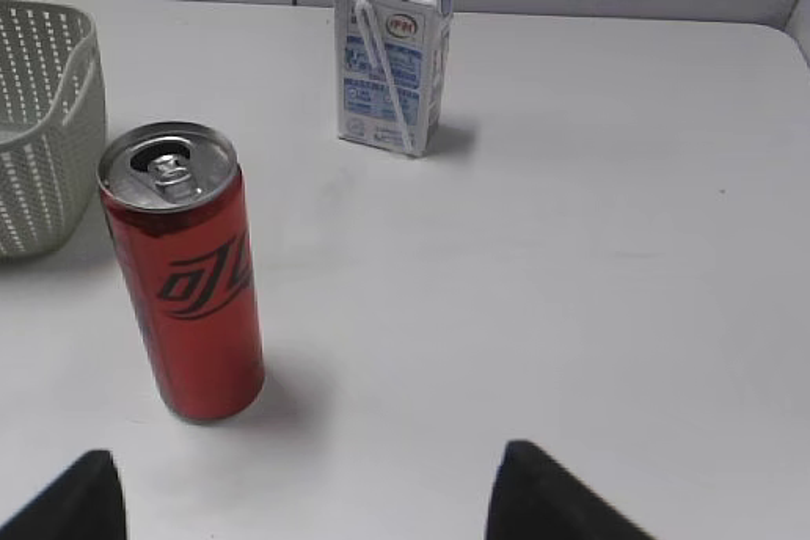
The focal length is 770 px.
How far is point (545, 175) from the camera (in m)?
0.495
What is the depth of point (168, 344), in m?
0.338
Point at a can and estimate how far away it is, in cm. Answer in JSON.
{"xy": [190, 289], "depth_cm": 31.2}
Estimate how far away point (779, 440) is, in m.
0.364
